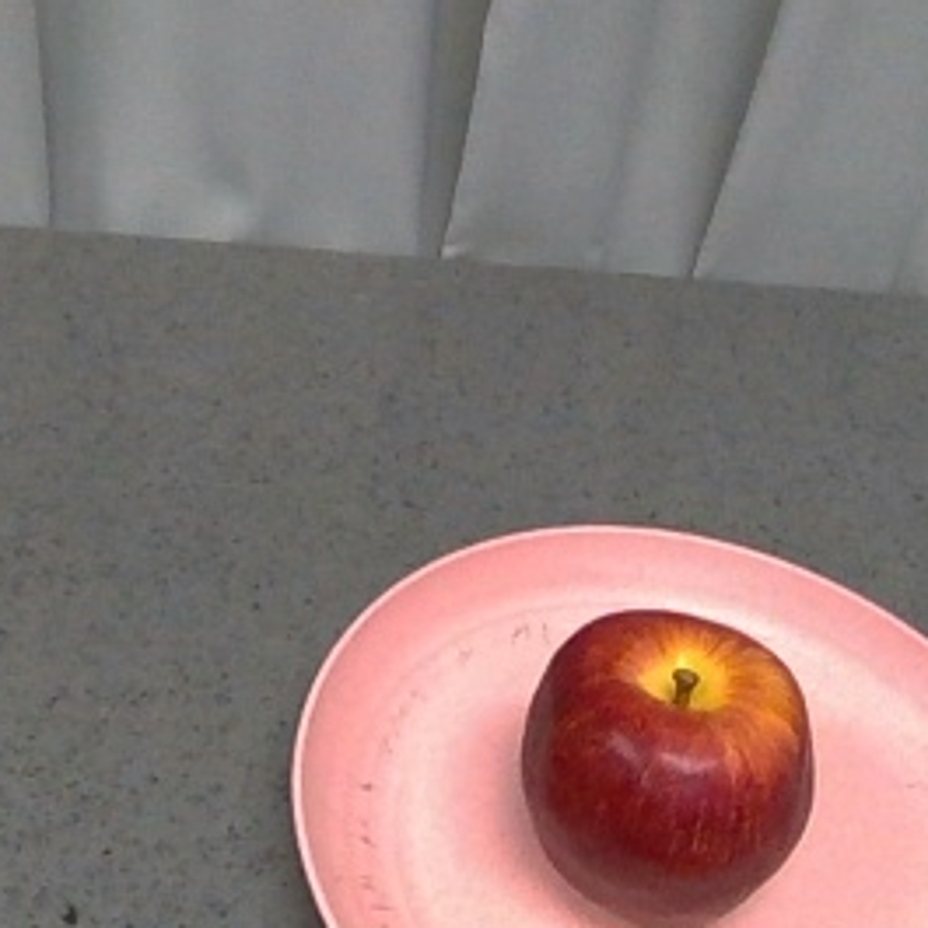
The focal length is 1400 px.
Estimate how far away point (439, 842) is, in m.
0.408
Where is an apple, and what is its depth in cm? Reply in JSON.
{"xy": [663, 740], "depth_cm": 35.7}
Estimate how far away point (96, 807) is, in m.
0.422
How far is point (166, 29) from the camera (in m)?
0.662
